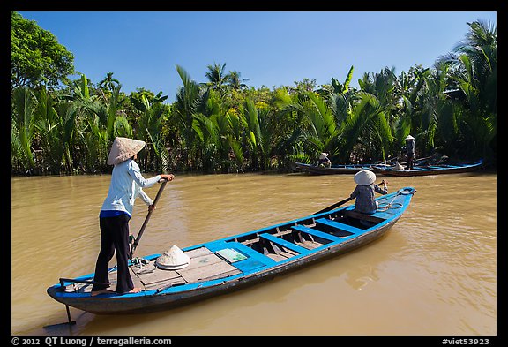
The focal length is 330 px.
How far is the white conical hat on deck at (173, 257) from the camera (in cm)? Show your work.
Edge pixels: (156, 261), (190, 261)
Physical size ≈ 38.9 cm
Size in the image = 190 - 156 = 34 px
Distance from the camera = focal length · physical size / size in the image = 330 · 38.9 / 34 = 377.6 cm
